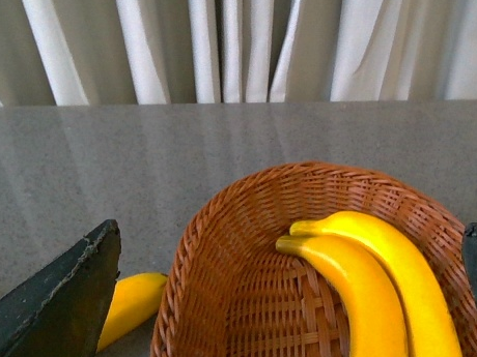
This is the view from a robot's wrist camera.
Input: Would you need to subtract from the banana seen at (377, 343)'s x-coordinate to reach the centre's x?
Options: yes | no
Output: yes
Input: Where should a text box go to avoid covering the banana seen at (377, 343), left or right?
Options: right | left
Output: left
